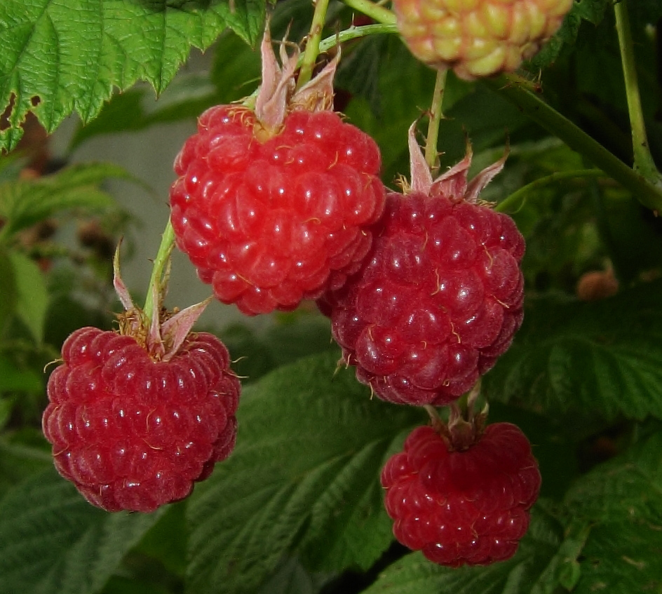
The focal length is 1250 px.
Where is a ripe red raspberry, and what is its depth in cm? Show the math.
Location: (275, 193)
Edges: (248, 313), (294, 61)
Apparent size = √((294 - 248)² + (313 - 61)²) = 256 px
True size ≈ 2.3 cm
Distance = focal length · true size / apparent size = 1250 · 2.3 / 256 = 11.2 cm
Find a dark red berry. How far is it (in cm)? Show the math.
Location: (430, 299)
Edges: (378, 395), (481, 206)
Apparent size = √((481 - 378)² + (395 - 206)²) = 215 px
True size ≈ 2.1 cm
Distance = focal length · true size / apparent size = 1250 · 2.1 / 215 = 12.2 cm
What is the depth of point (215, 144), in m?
0.111
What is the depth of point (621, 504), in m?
0.166
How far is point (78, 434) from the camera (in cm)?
12.9
